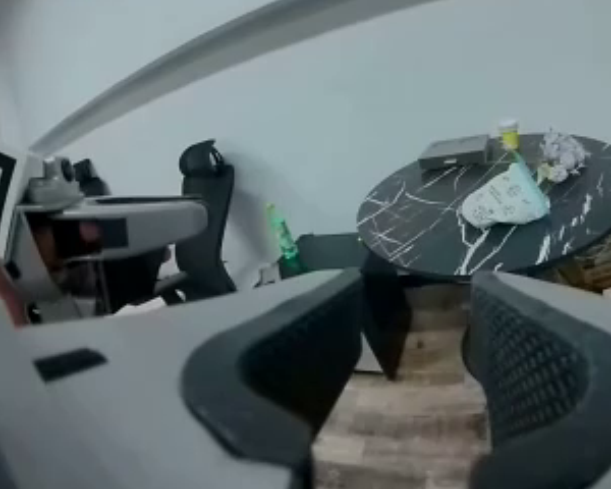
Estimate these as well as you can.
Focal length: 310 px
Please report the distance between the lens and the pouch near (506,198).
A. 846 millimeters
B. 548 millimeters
B. 548 millimeters
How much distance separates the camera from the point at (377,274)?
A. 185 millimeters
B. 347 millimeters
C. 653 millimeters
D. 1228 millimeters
D. 1228 millimeters
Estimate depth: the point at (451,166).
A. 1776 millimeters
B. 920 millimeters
B. 920 millimeters
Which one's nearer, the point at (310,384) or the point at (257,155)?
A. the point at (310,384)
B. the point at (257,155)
A. the point at (310,384)
